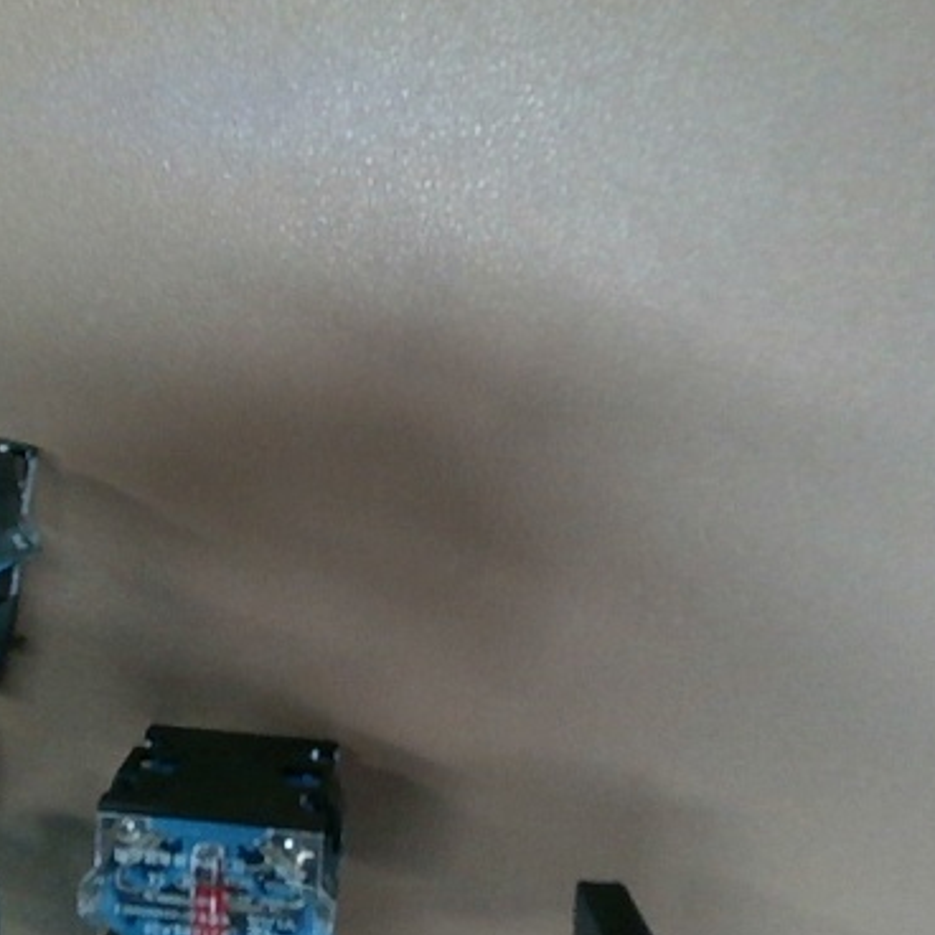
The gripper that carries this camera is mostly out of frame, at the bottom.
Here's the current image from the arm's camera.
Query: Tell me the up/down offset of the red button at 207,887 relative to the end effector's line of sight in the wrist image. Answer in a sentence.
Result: The vertical component of the red button at 207,887's offset from the gripper axis, in the wrist image, is 1.4 centimetres up.
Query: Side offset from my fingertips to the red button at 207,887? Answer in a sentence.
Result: The left-right offset of the red button at 207,887 with respect to the end effector is 1.1 centimetres to the left.
